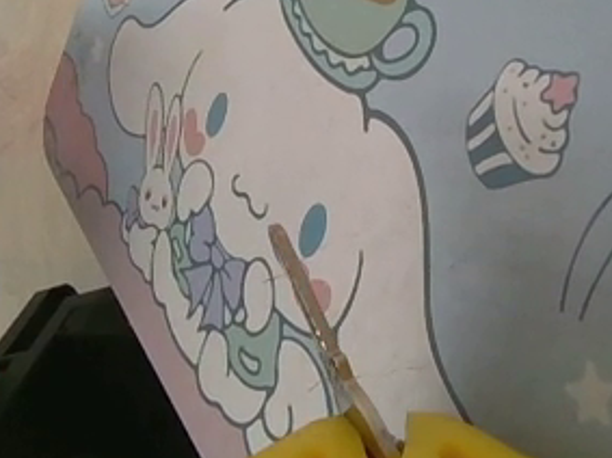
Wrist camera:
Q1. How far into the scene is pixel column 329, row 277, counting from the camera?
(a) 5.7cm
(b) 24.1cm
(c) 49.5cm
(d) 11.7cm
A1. d

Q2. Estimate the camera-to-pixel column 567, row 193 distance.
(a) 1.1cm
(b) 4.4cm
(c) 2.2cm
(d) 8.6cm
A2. d

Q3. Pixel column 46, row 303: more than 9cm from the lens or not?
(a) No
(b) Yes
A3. b

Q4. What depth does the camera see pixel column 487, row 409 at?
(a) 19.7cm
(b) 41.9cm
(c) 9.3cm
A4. c

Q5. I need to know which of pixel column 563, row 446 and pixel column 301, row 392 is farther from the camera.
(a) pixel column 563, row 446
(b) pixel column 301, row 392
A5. b

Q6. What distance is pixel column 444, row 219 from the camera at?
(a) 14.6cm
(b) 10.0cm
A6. b

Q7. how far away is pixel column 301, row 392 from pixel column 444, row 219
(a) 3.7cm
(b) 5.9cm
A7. a

